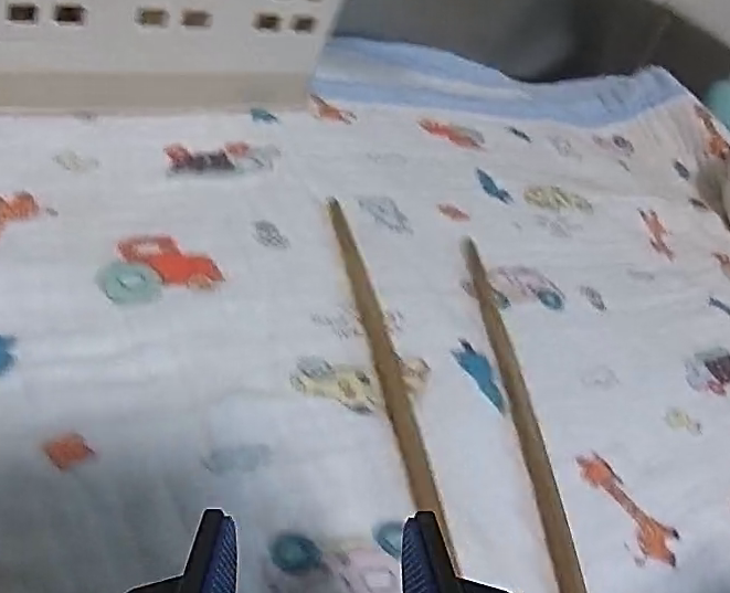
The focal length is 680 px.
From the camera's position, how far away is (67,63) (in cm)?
28.9

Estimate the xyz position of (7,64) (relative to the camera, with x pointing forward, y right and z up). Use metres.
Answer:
(0.276, -0.165, 0.113)

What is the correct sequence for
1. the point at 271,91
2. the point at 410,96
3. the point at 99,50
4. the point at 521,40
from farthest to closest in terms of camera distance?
the point at 521,40, the point at 410,96, the point at 271,91, the point at 99,50

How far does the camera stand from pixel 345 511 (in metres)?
0.191

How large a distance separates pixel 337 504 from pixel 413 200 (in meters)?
0.188

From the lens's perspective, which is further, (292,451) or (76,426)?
(292,451)

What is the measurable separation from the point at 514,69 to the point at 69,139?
418mm

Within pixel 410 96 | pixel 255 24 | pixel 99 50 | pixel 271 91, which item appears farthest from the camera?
pixel 410 96

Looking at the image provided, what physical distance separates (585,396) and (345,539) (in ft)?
0.434

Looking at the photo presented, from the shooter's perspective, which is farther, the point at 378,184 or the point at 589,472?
the point at 378,184

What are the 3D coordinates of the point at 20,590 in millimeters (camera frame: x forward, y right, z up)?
(140, -84, -71)

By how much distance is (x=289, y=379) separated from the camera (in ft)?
0.729

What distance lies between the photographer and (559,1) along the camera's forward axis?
0.550m

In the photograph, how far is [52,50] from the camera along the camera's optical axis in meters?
0.281

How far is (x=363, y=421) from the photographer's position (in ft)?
0.719

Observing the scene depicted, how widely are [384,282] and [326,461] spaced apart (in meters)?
0.096

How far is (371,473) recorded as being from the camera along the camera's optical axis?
205 millimetres

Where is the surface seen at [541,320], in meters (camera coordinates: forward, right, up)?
(0.300, 0.080, -0.010)

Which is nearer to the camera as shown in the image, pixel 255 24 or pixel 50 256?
pixel 50 256

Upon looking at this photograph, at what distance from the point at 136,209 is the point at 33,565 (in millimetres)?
157

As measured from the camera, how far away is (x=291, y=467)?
19.6 centimetres

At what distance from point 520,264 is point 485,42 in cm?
29.2

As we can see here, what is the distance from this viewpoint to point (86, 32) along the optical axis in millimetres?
283
